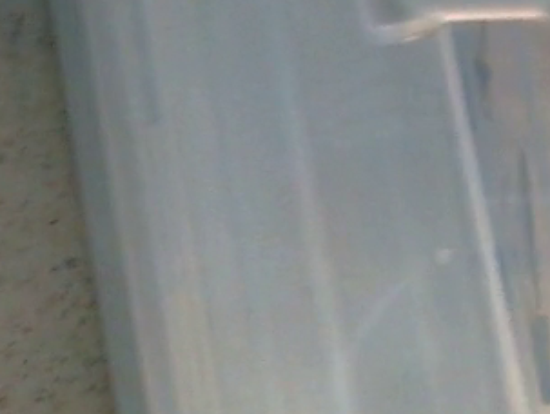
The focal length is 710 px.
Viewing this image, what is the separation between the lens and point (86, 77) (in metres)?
0.273

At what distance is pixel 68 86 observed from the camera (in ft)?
0.877

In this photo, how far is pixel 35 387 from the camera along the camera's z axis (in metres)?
0.244

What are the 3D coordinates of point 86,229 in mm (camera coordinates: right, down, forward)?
(-71, 8, 265)

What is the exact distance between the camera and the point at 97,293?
0.265 meters

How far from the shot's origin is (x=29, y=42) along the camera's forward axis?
0.851 ft

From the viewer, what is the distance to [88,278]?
10.36 inches

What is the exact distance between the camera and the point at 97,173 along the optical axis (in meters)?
0.271

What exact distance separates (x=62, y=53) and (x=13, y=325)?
102 mm

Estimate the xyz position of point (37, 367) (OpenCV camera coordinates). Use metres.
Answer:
(-0.082, 0.055, 0.246)

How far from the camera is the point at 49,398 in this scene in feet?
0.811

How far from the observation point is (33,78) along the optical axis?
0.259m

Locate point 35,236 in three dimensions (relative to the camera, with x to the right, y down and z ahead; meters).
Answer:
(-0.085, 0.010, 0.251)
